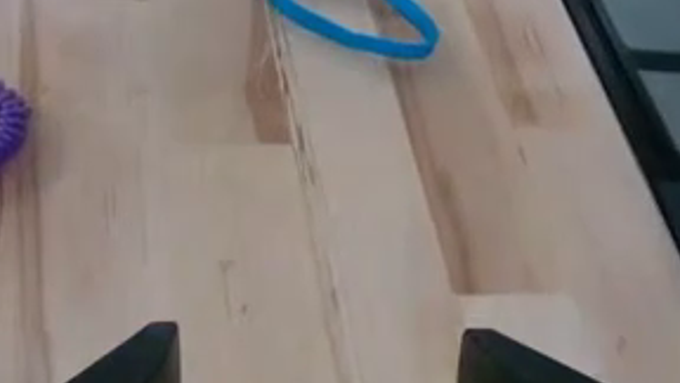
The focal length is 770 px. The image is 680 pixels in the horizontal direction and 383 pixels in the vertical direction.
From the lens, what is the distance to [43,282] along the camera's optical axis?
0.660 ft

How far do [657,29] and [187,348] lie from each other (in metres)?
1.989

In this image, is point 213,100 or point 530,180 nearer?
point 213,100

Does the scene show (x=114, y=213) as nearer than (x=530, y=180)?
Yes

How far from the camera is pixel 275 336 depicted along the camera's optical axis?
21.5 cm

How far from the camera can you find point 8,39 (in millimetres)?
244

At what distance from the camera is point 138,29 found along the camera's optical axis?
26.4 cm

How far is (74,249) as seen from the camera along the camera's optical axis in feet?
0.688

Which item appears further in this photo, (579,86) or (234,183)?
(579,86)

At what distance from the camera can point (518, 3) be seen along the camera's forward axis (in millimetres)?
341

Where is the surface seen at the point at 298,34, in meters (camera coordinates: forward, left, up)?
(0.288, 0.016, 0.058)

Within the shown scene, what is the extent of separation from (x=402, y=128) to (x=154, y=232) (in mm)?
101

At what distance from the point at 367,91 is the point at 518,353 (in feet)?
0.637

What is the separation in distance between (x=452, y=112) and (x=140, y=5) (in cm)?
12.0

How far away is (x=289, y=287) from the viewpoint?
22.6 cm

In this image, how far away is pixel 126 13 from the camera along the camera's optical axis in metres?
0.267

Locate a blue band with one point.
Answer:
(343, 1)

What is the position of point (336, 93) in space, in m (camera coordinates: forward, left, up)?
(0.277, 0.002, 0.035)
